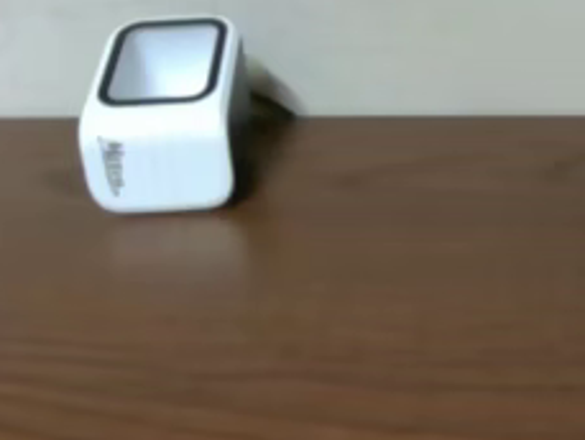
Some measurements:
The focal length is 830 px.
Would you say point (195, 367) sits under 50 centimetres away from the camera? Answer: yes
Is the distance from the camera to point (297, 277) greater than the distance to point (489, 170)? Answer: no
Estimate the true distance between point (174, 177) and point (335, 118). Give it in cm. A rough figure will do. Say it as you would aloud. Answer: seventeen centimetres
what is distance of point (174, 177) to the camera
Give it in cm. A rough figure will do. Say it as you would aloud. Answer: fifty centimetres
which of point (335, 410) and point (453, 208) does the camera see from farther away Answer: point (453, 208)
Say how far point (195, 367) is from point (335, 410). Give it in cm. A rough figure will do. Say it as you would aloud. Answer: seven centimetres
Distance from camera to point (335, 118): does it exceed 90 centimetres? Answer: no
